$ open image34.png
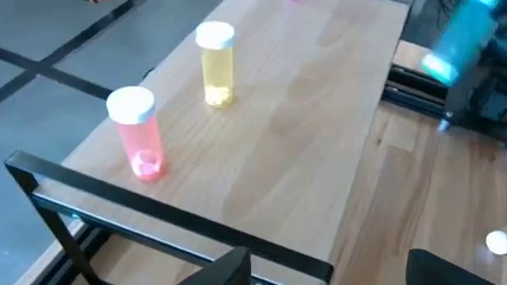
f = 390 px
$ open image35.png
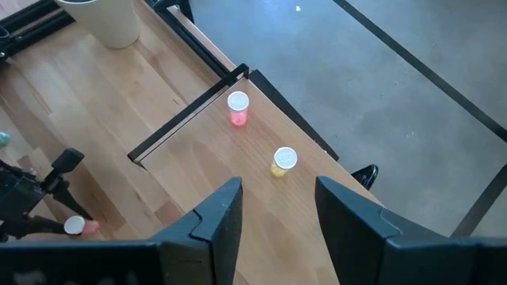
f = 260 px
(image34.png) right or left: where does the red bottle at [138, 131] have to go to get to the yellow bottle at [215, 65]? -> right
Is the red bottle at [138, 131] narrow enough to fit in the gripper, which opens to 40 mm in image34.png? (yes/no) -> yes
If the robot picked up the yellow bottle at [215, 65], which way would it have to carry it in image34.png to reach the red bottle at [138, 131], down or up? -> down
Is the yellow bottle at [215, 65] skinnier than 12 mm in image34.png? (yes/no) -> no
